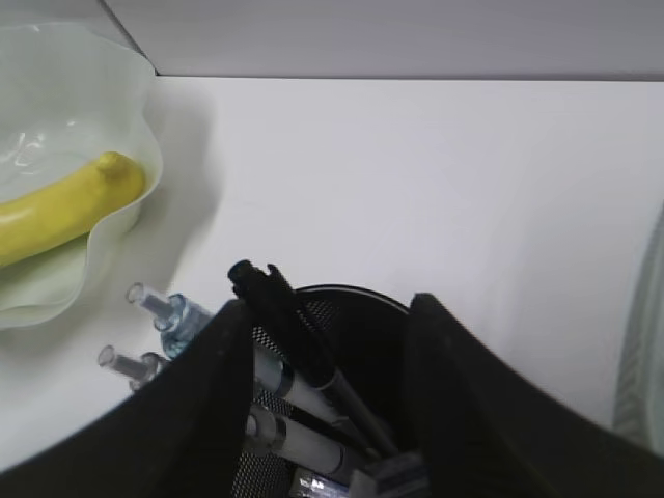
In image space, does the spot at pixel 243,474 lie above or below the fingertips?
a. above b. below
b
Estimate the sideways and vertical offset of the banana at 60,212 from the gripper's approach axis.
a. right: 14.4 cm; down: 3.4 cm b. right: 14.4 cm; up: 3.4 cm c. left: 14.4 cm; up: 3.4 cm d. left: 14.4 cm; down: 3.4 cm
d
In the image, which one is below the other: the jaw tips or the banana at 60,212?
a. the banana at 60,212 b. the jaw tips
b
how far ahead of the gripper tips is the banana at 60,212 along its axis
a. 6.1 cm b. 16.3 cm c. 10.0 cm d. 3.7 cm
b
